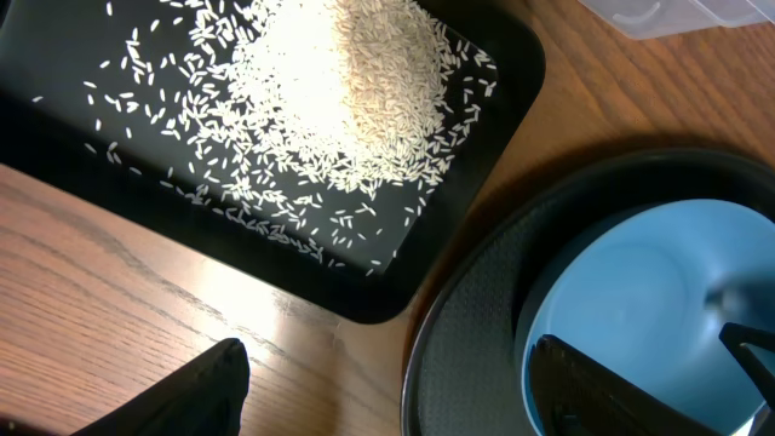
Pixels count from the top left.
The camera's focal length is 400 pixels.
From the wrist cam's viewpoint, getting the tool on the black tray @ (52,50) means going up.
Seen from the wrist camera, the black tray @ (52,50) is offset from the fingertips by 18.0 centimetres to the left.
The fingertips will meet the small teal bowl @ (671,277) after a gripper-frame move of 21.4 centimetres to the right, 9.8 centimetres down and 17.6 centimetres forward.
